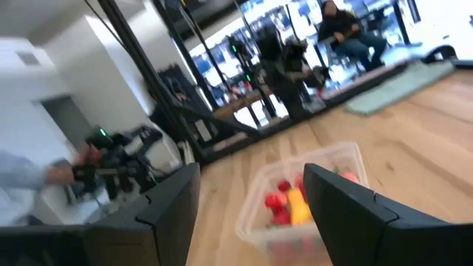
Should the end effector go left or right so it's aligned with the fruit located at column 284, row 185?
Looks like right.
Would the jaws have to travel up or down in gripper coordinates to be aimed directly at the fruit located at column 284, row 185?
It's down in the gripper's frame.
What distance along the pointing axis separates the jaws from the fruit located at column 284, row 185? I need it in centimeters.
25.4 cm ahead.
